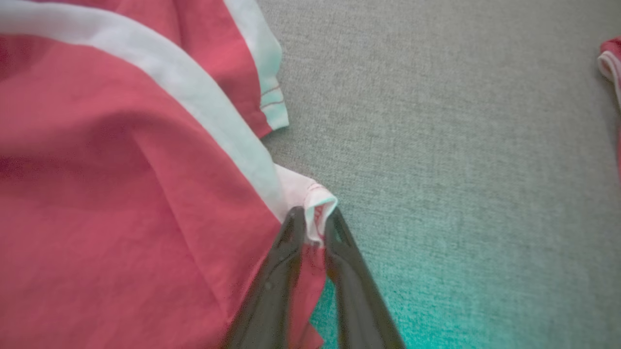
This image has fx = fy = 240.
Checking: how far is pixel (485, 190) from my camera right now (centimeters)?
10.2 centimeters
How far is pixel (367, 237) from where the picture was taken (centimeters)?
9.5 centimeters
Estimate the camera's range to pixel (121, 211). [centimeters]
7.9 centimeters
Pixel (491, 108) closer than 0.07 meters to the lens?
no
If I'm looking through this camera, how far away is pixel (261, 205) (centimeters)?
8.7 centimeters
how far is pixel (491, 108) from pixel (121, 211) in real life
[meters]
0.167 meters
